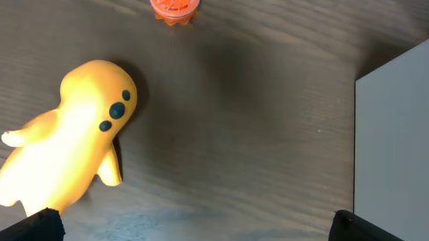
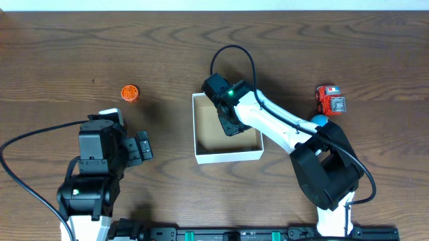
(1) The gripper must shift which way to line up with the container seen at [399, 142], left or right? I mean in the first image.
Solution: right
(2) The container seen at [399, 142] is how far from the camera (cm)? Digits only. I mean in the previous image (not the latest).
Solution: 22.1
